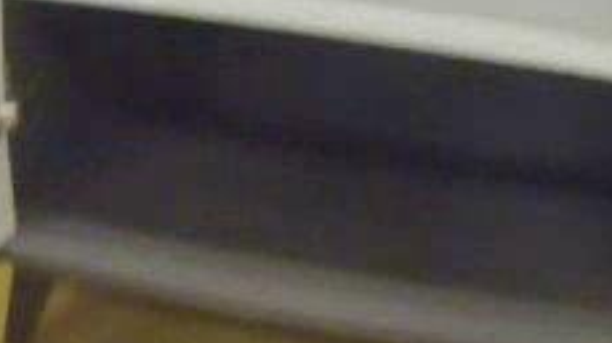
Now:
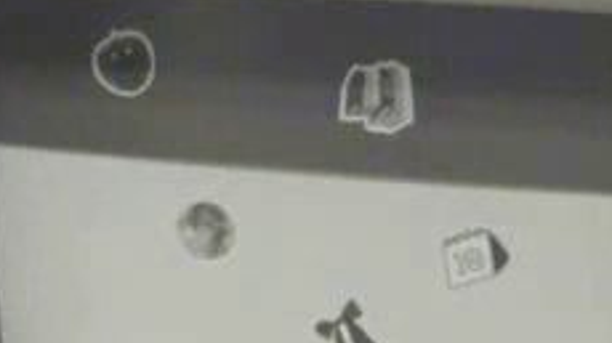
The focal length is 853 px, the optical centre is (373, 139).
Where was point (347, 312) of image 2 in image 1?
out of view
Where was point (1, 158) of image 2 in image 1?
out of view
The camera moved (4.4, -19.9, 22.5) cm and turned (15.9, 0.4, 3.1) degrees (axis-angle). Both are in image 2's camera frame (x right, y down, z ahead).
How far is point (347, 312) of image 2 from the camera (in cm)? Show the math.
Match in image 1: out of view, so can't triangulate
Depth ≈ 53.2 cm
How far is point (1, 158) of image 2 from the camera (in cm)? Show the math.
Match in image 1: out of view, so can't triangulate
Depth ≈ 55.1 cm
